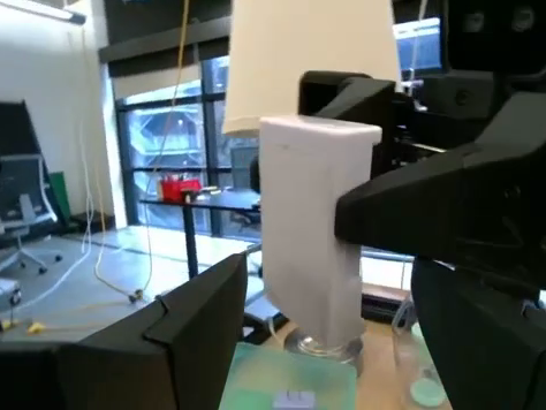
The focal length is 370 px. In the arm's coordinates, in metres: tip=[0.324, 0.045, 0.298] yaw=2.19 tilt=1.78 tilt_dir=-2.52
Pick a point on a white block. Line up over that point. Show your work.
White block: at (313, 214)
Where the gripper would land: (328, 271)
Gap right in the image ~ -0.005 m
Gap up in the image ~ -0.007 m, ignoring height (the point only appears above the landing spot because of the viewpoint)
Image right, in the arm's axes = (cos(yaw), sin(yaw)) = (cos(2.19), sin(2.19)) = (-0.580, 0.814)
Image up, in the arm's axes = (-sin(yaw), cos(yaw)) = (-0.814, -0.580)
Move = gap right * image right + gap up * image up = -0.005 * (-0.580, 0.814) + (-0.007) * (-0.814, -0.580) = (0.009, 0.000) m
Target = tip + move = (0.324, 0.045) + (0.009, 0.000) = (0.333, 0.045) m
Length of the move = sqrt(0.009**2 + 0.000**2) = 0.009 m
Lined up before the move (within 0.02 m)? 0.009 < 0.02, so yes
